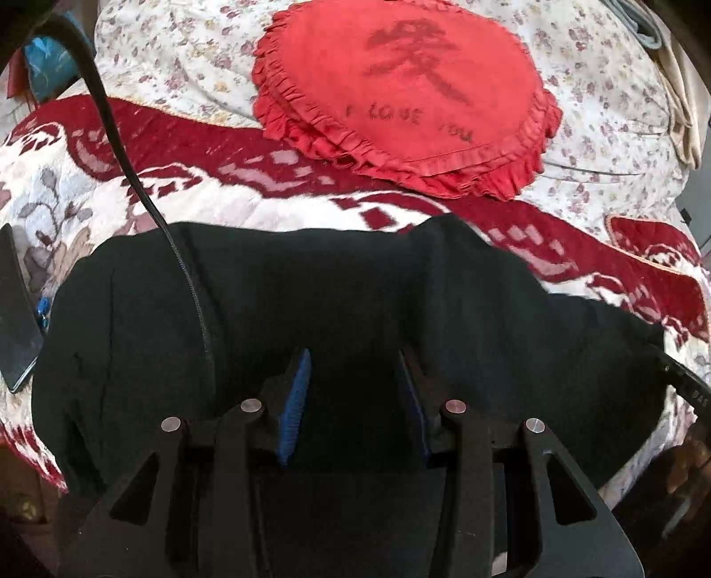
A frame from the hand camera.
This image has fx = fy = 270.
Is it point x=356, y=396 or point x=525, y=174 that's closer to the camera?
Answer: point x=356, y=396
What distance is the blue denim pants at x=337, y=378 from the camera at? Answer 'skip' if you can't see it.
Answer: skip
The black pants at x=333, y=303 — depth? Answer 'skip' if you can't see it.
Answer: 129mm
